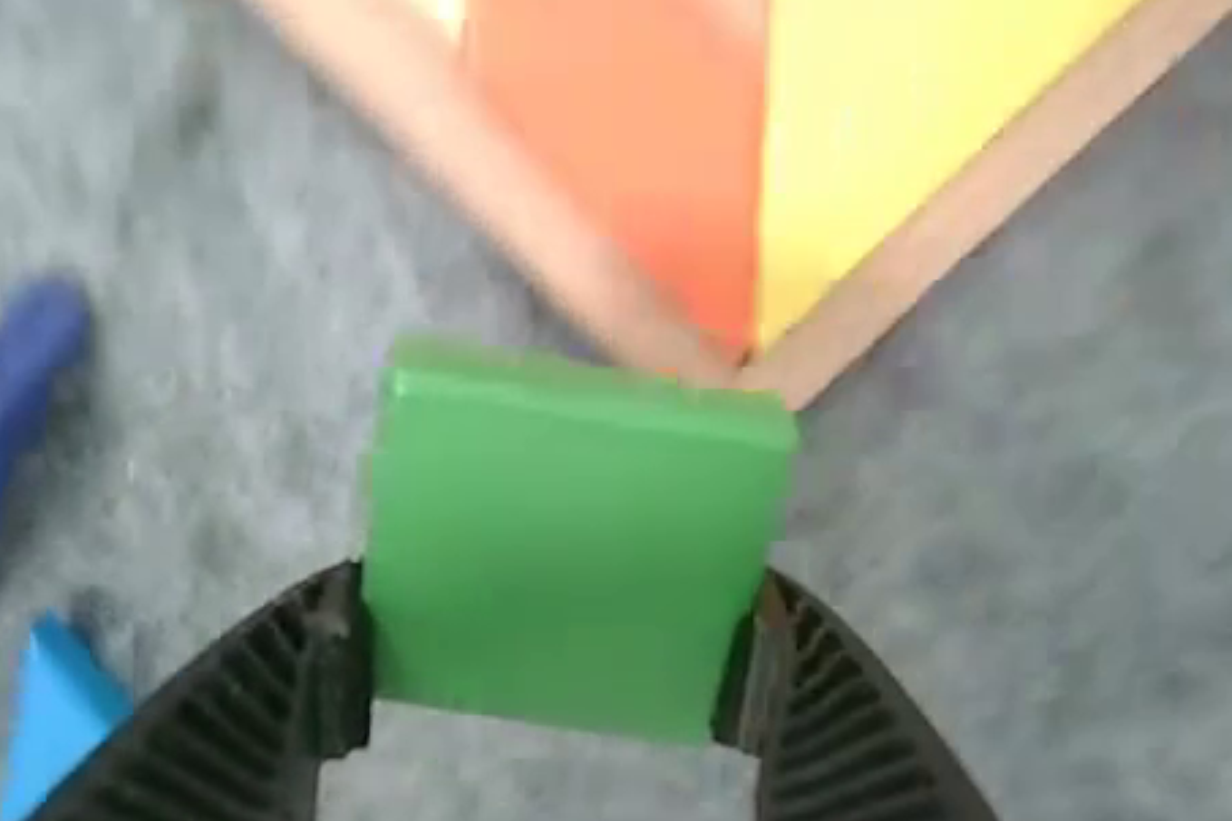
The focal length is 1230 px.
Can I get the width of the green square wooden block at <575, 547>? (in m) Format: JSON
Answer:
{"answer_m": 0.038}
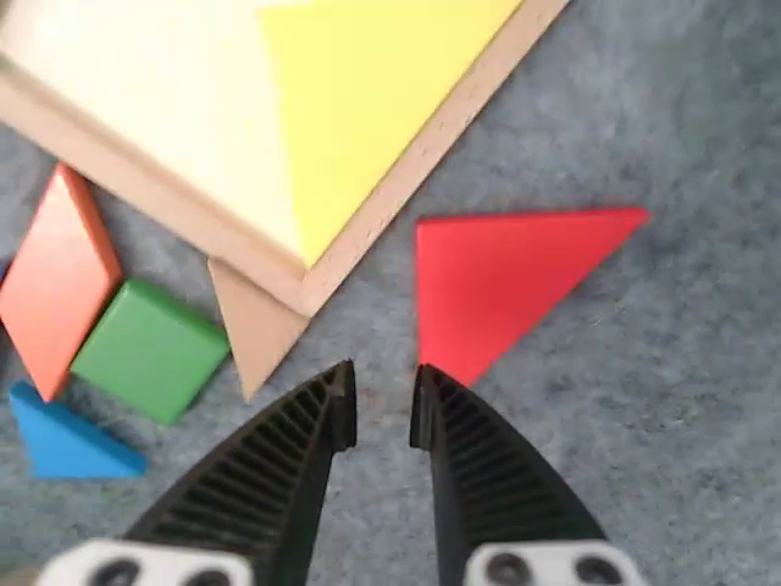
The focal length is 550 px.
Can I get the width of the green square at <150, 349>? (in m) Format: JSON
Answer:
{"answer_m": 0.036}
